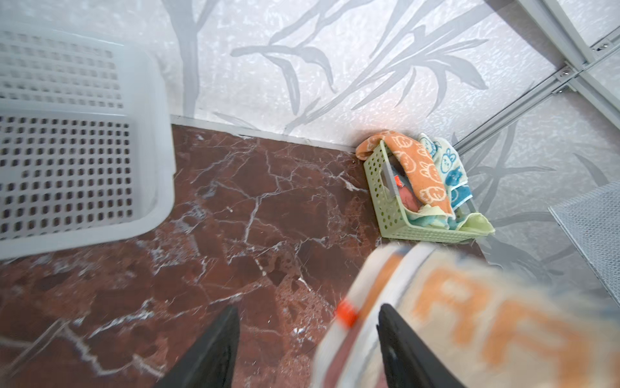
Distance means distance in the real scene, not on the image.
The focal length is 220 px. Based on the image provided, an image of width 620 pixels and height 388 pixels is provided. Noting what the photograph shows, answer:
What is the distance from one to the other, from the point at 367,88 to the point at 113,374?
1.861ft

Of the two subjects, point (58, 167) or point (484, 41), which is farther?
point (484, 41)

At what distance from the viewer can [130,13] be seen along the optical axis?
283 mm

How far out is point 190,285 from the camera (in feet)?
0.949

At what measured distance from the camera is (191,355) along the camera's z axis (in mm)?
67

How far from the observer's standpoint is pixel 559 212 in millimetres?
481

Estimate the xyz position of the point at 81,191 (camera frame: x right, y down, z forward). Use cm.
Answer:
(-29.0, -0.2, 27.8)

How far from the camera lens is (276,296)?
0.331m

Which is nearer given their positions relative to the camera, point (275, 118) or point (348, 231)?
point (348, 231)

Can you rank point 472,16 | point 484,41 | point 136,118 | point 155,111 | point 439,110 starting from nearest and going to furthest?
point 155,111 < point 136,118 < point 472,16 < point 484,41 < point 439,110

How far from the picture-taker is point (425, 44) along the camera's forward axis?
417 millimetres

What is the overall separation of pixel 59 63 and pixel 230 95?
217 millimetres

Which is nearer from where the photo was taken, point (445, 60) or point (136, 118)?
point (136, 118)

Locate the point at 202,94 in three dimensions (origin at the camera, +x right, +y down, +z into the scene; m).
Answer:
(-0.194, -0.169, 0.398)

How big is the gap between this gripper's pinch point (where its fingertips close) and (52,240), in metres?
0.220

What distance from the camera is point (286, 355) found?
30.2cm

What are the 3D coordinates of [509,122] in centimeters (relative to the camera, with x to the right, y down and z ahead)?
(59.0, -19.4, 63.9)

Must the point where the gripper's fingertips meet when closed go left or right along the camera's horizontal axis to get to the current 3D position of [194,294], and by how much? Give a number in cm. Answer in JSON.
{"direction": "left", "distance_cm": 15.0}

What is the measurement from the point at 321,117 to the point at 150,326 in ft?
1.499

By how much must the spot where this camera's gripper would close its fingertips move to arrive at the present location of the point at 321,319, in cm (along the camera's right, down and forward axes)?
(2.0, 13.6, 25.1)

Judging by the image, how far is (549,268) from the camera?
1.859 feet

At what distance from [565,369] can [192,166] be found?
435 millimetres

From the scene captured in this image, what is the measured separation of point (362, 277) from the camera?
0.190 meters

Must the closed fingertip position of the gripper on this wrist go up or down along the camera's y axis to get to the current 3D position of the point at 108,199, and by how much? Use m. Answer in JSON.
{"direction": "up", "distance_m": 0.043}

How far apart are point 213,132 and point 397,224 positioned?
0.401m

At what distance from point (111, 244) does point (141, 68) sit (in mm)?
222

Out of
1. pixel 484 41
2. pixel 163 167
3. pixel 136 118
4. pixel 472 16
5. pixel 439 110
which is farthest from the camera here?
pixel 439 110
